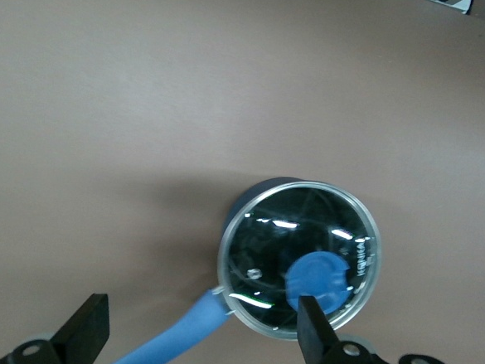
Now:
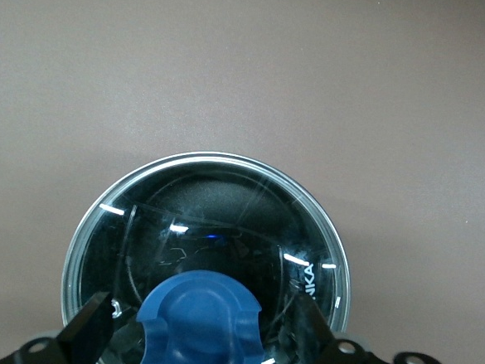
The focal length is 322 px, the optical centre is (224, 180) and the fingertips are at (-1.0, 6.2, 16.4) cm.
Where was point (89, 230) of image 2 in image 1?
[236, 228]
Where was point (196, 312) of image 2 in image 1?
[313, 271]
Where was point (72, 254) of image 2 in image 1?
[227, 243]
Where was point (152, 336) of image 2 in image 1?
[293, 284]
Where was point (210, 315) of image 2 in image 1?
[320, 273]
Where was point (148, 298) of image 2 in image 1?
[292, 266]
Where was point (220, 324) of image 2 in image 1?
[324, 277]
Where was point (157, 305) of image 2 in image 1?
[296, 269]
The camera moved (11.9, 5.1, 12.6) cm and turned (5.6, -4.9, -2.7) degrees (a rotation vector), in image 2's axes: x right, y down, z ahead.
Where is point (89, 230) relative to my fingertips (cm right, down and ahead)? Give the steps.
Same point in image 1: (236, 228)
Lens distortion: small
Corrected for the turn = (236, 228) rotated by (-5.6, 4.9, 2.7) degrees = (261, 262)
Disparity in x = 261 − 89 = 172 px
Pixels from centre = 261 − 224 = 37 px
Depth = (focal length × move right − pixels from centre × move ahead) ÷ disparity = (322 × 11.9 − 37 × 12.6) ÷ 172 = (3831.8 − 466.2) ÷ 172 = 3365.6 ÷ 172 = 19.6 cm
Right of the camera = (x − centre x) × depth ÷ focal length = (89 − 224) × 19.6 ÷ 322 = -8.2 cm
Down from the camera = (y − centre y) × depth ÷ focal length = (230 − 180) × 19.6 ÷ 322 = 3.0 cm
From the fingertips = (right, down, depth) − fingertips = (-8.2, 3.0, 19.6) − (-1.0, 6.2, 16.4) = (-7.2, -3.2, 3.2) cm
Would closing now pinch that exact spot? no
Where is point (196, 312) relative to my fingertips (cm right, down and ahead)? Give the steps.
Same point in image 1: (313, 271)
Lens distortion: small
Corrected for the turn = (313, 271) rotated by (-5.6, 4.9, 2.7) degrees = (342, 314)
Disparity in x = 342 − 196 = 146 px
Pixels from centre = 342 − 224 = 118 px
Depth = (focal length × move right − pixels from centre × move ahead) ÷ disparity = (322 × 11.9 − 118 × 12.6) ÷ 146 = (3831.8 − 1486.8) ÷ 146 = 2345 ÷ 146 = 16.1 cm
Right of the camera = (x − centre x) × depth ÷ focal length = (196 − 224) × 16.1 ÷ 322 = -1.4 cm
Down from the camera = (y − centre y) × depth ÷ focal length = (312 − 180) × 16.1 ÷ 322 = 6.6 cm
From the fingertips = (right, down, depth) − fingertips = (-1.4, 6.6, 16.1) − (-1.0, 6.2, 16.4) = (-0.4, 0.4, -0.3) cm
Would closing now pinch that exact spot? yes
